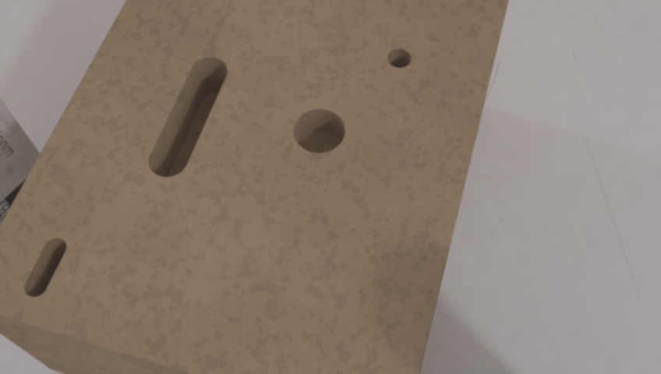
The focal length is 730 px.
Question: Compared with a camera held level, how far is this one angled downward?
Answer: 62°

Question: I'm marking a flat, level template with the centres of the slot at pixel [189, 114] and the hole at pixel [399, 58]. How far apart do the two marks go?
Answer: 0.070 m

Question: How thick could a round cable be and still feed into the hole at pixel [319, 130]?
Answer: 0.016 m

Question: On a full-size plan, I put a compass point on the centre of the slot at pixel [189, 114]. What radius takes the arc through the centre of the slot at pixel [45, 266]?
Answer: 0.062 m

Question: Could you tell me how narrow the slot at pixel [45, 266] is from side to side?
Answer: 0.006 m

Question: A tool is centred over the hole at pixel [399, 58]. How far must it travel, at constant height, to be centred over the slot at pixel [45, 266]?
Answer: 0.126 m

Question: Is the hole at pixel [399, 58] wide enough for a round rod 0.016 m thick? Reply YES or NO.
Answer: NO

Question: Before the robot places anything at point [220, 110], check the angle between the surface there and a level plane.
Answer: 0°

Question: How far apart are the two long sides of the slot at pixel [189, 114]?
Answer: 0.012 m

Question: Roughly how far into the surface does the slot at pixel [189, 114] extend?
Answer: 0.020 m

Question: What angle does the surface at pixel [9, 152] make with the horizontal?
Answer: 90°

